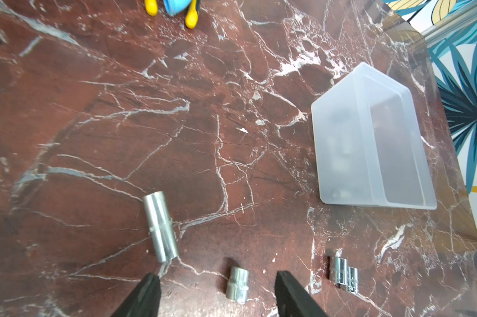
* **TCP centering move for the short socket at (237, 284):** Right: 17 mm, down: 63 mm
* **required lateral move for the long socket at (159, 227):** Left
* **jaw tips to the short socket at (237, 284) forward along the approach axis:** 40 mm
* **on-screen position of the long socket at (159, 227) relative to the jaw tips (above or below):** Above
